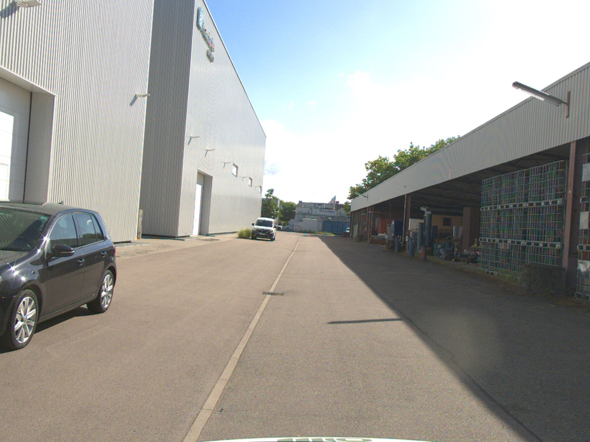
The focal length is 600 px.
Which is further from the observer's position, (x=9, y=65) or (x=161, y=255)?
(x=161, y=255)

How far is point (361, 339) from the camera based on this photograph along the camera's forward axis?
8136mm

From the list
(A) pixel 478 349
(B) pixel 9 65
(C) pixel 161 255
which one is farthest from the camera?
(C) pixel 161 255

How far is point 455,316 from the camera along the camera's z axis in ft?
34.6

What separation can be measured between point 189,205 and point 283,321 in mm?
28735

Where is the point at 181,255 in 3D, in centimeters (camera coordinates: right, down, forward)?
(-417, 123, 2190)

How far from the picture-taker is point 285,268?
69.9 feet

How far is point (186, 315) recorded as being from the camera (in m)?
9.38

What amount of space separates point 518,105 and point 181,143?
20.6 meters

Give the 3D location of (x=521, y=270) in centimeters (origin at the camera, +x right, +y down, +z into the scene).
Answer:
(702, 146, 1845)

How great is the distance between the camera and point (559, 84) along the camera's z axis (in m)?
16.7

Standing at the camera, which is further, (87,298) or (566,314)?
(566,314)

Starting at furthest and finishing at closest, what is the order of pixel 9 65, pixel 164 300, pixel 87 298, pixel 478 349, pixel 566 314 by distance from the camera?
pixel 9 65 > pixel 566 314 > pixel 164 300 > pixel 87 298 > pixel 478 349

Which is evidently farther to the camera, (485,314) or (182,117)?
(182,117)

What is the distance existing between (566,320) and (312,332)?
5.23m

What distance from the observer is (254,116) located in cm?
7447

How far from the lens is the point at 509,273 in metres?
19.5

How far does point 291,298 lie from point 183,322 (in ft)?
14.2

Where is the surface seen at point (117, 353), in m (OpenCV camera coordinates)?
(-1.92, 1.37, 6.43)

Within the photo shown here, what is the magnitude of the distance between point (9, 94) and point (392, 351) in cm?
1306

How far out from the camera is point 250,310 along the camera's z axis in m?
10.7

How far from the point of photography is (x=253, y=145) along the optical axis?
248ft

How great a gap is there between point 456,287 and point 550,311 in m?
4.40
